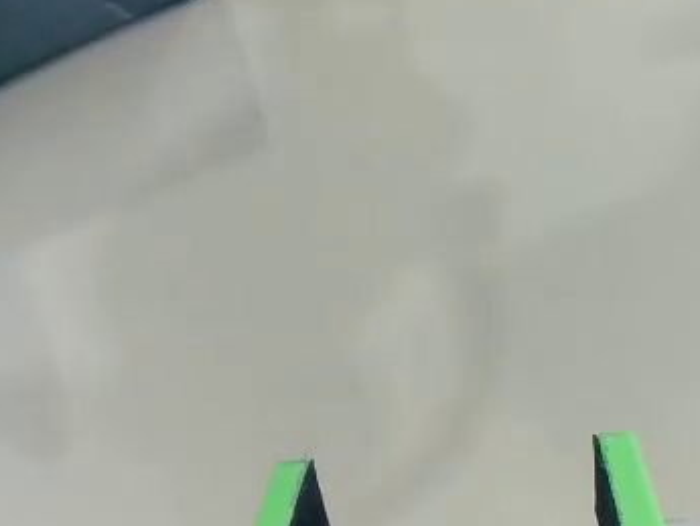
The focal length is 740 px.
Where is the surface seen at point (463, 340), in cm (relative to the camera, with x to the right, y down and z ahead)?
(5.4, 3.7, 35.0)

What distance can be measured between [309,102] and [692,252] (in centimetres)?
20.8

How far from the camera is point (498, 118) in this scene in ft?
1.065

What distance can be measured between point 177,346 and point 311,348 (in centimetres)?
6.3

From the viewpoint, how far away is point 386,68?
314 mm

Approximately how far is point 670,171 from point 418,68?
13.6 cm

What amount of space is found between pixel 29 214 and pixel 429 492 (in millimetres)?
241

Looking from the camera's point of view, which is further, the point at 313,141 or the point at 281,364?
the point at 281,364

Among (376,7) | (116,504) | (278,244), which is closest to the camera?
(376,7)

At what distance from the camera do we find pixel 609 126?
0.330 metres

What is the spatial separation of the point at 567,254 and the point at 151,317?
0.199 meters

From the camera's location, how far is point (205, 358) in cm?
34.0

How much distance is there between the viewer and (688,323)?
0.361 meters

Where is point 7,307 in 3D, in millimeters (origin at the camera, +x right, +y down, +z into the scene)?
(-164, 20, 325)

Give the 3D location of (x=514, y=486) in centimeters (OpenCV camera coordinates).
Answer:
(8.6, 12.0, 37.4)

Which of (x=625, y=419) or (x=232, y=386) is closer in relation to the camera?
(x=232, y=386)

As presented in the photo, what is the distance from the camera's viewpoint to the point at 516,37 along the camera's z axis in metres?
0.316

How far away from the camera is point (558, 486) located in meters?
0.378

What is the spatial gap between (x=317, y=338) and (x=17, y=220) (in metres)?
0.151

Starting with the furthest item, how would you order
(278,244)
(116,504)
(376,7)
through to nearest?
(116,504), (278,244), (376,7)

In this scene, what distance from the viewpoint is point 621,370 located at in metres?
0.363

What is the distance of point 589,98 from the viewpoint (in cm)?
32.5

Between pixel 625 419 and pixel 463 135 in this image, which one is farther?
pixel 625 419
